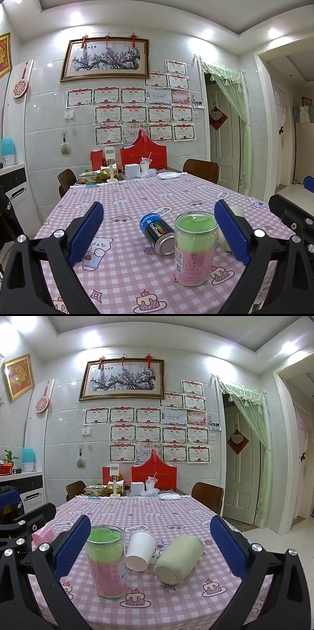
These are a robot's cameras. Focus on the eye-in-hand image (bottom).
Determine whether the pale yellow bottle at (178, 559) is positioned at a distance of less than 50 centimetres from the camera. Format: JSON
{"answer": true}
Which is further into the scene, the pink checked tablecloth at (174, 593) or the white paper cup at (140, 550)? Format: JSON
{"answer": "white paper cup"}
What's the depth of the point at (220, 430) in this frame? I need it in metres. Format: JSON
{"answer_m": 1.586}
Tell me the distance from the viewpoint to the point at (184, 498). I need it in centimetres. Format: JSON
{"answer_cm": 98.9}
